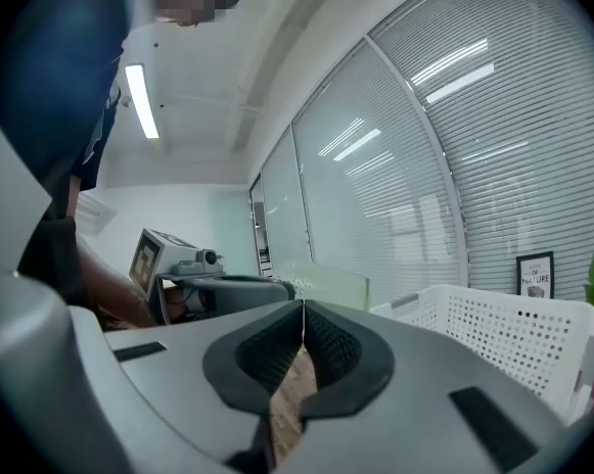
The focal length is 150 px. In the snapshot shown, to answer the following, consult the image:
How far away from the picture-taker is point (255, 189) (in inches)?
122.02

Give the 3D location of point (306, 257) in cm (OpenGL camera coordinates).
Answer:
(8.7, -20.3, -147.8)

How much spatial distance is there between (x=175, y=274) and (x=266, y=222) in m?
2.30

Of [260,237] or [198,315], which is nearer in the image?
[198,315]

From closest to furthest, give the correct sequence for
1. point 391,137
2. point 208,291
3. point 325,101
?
point 208,291, point 391,137, point 325,101

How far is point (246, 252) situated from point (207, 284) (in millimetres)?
3158

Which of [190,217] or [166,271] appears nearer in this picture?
[166,271]

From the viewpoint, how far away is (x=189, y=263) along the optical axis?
0.16 m

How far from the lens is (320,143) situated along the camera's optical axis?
1.12 metres

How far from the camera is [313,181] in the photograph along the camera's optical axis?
1.26 m

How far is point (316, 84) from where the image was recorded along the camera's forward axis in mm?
995

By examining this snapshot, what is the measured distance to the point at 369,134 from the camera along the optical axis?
2.429ft

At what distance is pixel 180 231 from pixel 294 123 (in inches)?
111.28

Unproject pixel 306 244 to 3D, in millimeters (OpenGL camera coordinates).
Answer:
(86, -73, -1453)

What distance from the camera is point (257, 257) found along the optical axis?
10.494ft

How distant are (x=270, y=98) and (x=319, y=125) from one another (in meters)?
1.55

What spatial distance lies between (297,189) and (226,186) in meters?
2.35

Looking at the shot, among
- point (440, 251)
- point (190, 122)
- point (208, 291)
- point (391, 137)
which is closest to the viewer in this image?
point (208, 291)

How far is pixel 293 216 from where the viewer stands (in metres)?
1.61

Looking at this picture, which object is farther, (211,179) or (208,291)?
(211,179)

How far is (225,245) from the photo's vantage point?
2.98 metres

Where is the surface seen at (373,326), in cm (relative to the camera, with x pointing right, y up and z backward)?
(3.9, -4.7, -6.9)

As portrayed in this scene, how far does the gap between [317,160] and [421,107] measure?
843mm
